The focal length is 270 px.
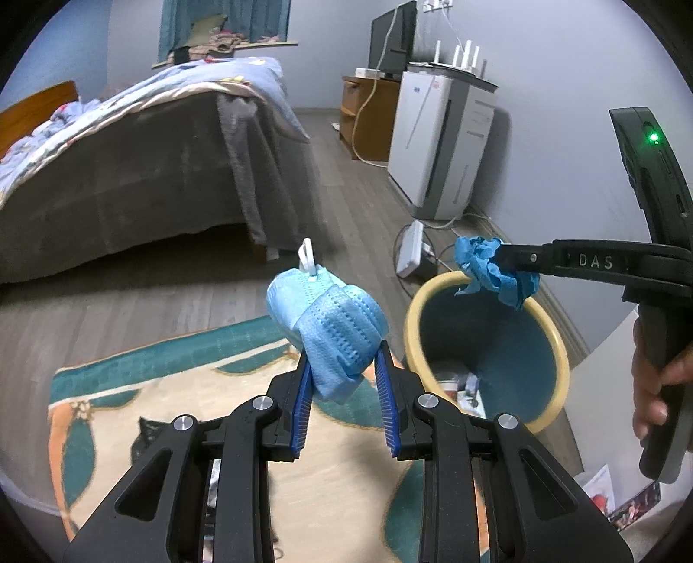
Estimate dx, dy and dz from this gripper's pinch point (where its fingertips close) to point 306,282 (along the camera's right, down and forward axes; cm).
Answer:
(-2.1, -3.7, 0.9)

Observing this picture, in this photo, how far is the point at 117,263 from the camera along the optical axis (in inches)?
26.42

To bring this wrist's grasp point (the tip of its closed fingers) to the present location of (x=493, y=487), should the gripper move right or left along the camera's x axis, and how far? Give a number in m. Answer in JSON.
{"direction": "right", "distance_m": 0.039}

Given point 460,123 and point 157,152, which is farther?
point 460,123

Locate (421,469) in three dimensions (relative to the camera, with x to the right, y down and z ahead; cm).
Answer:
(7.3, 17.9, 20.8)

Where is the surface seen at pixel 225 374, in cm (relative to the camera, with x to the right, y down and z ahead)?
(-13.6, 9.9, 26.5)

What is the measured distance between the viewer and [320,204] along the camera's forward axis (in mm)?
1004

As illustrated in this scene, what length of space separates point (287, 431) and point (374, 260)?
0.74 m

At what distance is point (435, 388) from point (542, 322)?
23.5 cm

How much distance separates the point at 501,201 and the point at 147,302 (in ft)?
4.01

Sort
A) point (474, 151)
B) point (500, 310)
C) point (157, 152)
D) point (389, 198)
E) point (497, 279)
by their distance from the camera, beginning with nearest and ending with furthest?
point (497, 279) → point (500, 310) → point (157, 152) → point (474, 151) → point (389, 198)

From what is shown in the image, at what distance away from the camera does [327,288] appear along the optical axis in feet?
0.44

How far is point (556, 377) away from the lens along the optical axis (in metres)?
0.27

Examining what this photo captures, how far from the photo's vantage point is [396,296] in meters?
0.70

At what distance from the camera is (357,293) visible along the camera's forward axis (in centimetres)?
11.9

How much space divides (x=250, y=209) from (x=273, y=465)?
1.596ft

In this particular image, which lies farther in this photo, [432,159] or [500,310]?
[432,159]

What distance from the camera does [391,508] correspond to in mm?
181

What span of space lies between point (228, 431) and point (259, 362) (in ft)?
0.77

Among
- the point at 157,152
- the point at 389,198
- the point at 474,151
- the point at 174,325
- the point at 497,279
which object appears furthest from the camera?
the point at 389,198

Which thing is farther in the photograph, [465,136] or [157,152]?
[465,136]

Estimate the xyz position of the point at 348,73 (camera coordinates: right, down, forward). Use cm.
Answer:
(1.8, -232.6, 223.4)

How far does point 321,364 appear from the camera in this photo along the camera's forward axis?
10.8 centimetres

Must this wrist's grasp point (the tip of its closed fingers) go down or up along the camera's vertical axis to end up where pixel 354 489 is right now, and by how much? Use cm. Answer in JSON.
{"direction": "down", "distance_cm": 15.6}

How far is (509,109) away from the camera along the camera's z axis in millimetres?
671

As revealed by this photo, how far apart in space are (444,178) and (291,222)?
58.7cm

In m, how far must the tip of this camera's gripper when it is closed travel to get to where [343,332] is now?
0.02
